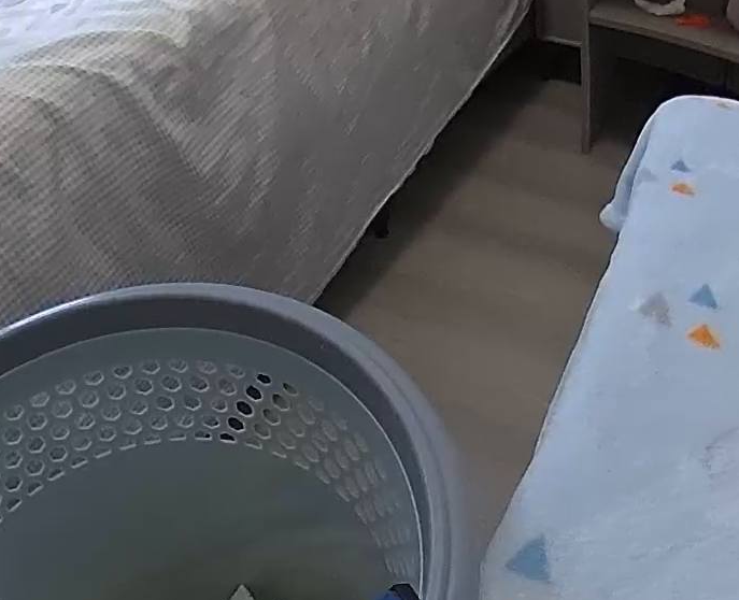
The z-distance from the camera to the point at (213, 414) is 12.1 inches.
For the point at (71, 54) versus the point at (712, 168), the deeper object is the point at (71, 54).
The z-distance from the camera to the point at (693, 276) is 12.2 inches.
Straight-line distance, the point at (391, 3) to the point at (71, 54): 19.7 inches.
